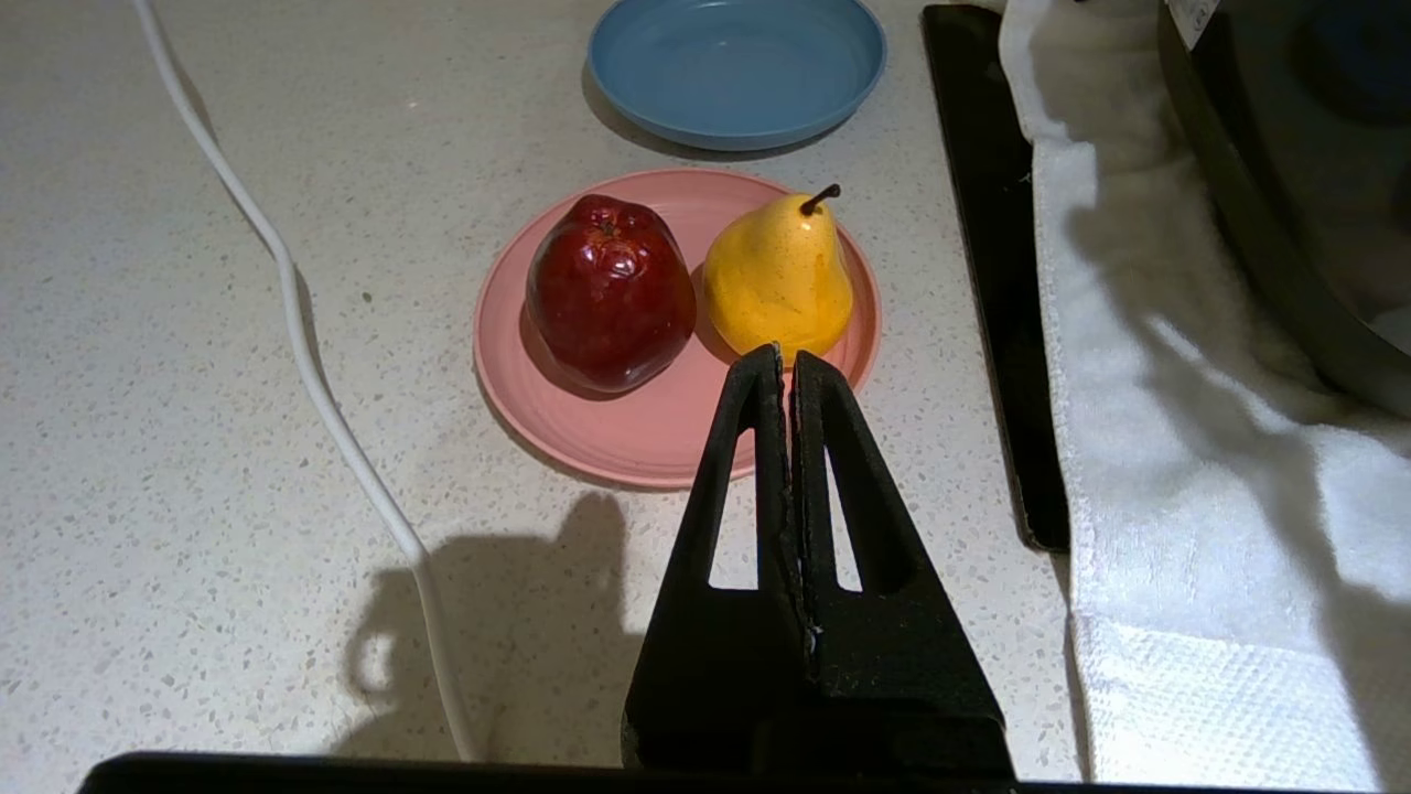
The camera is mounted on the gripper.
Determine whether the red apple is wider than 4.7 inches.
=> no
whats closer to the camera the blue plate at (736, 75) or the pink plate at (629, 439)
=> The pink plate, I think.
